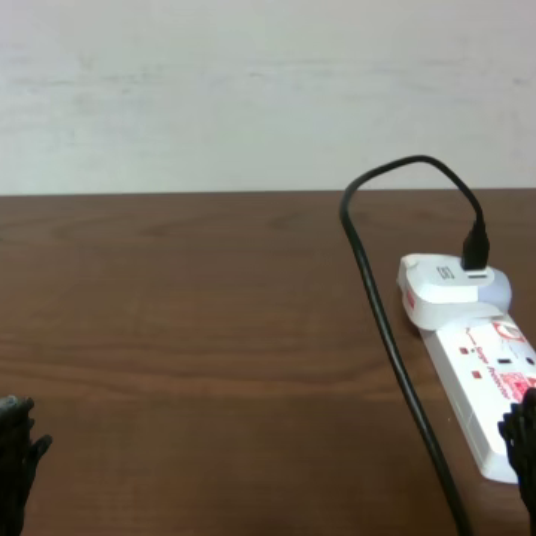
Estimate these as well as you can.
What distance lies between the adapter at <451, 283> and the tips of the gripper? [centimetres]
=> ~27.2 centimeters
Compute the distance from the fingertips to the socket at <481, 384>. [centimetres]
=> ~24.2 centimeters
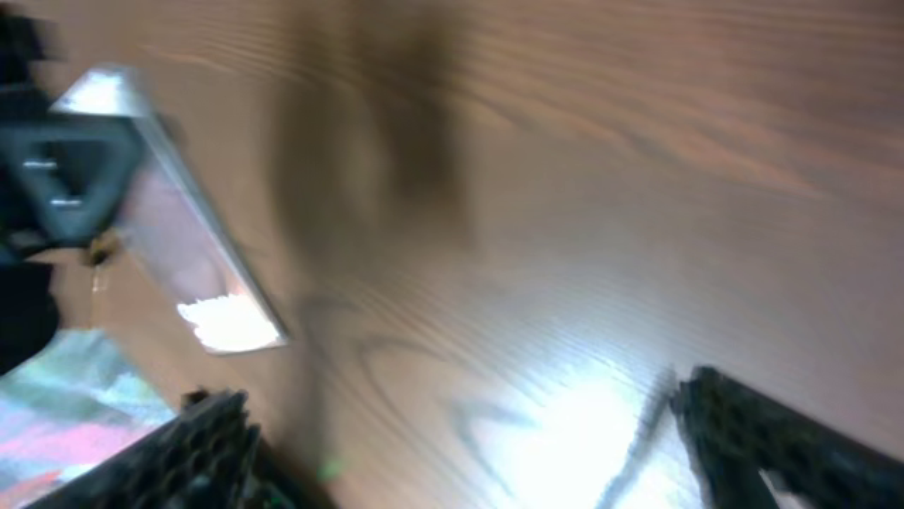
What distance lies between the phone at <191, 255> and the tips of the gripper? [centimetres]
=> ~20.4 centimeters
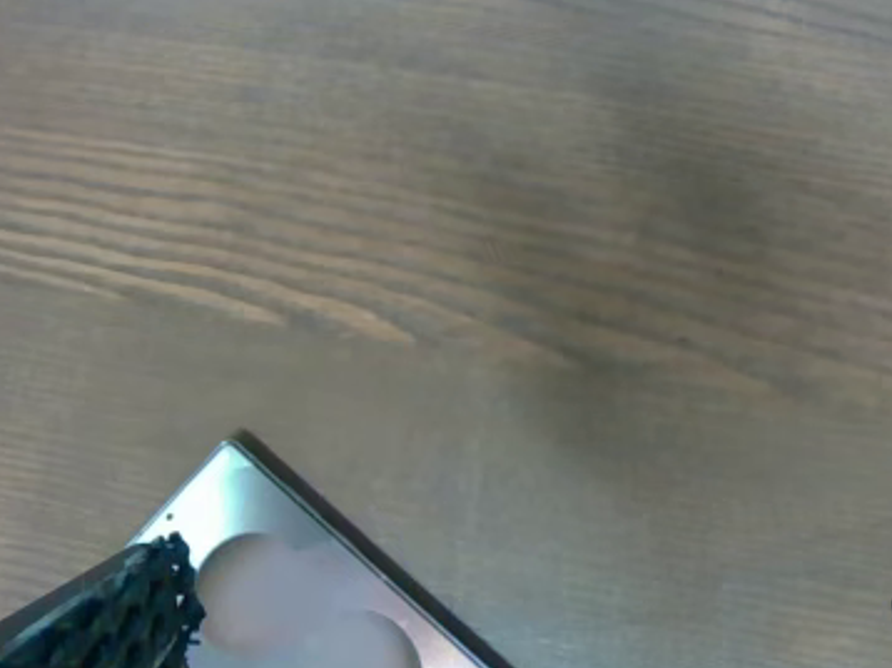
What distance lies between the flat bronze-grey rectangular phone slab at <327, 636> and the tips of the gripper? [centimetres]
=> ~25.4 centimeters
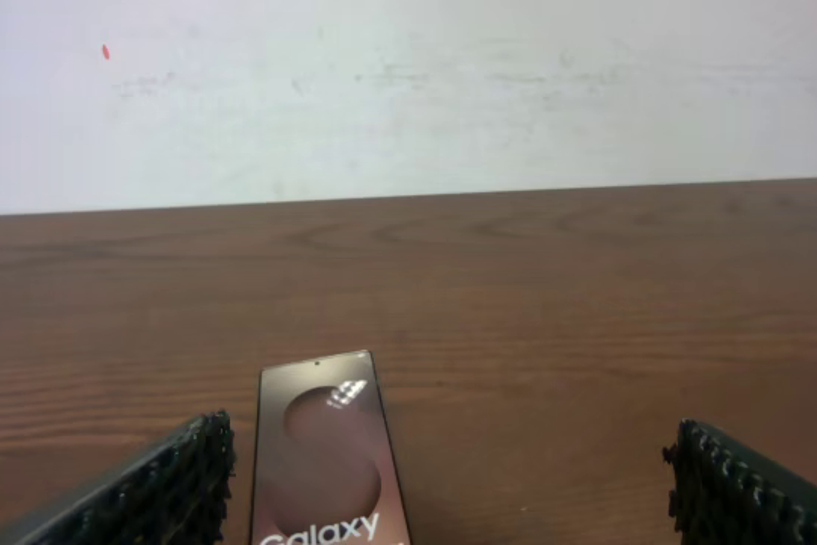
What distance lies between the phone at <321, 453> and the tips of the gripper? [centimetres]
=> ~21.7 centimeters
